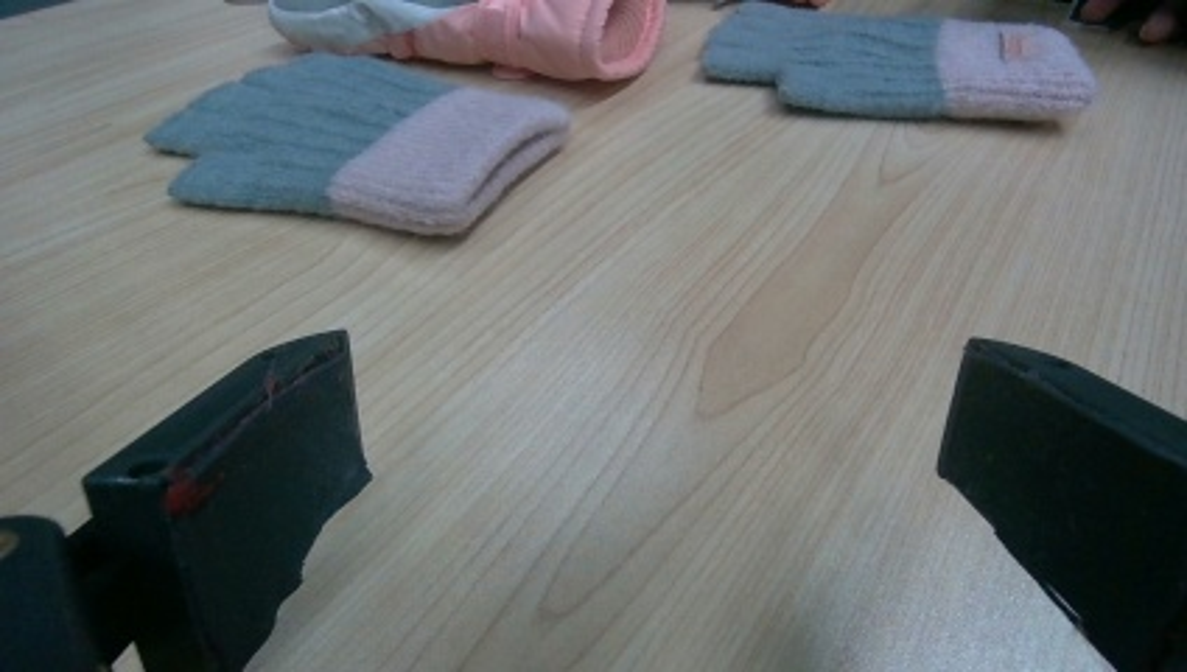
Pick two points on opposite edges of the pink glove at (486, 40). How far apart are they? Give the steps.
Actual span ≈ 18.1 cm
Opposite edges: (289, 40), (656, 40)
Span in pixels = 656 - 289 = 367 px
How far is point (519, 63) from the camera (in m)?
0.270
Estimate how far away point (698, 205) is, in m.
0.211
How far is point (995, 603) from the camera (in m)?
0.117
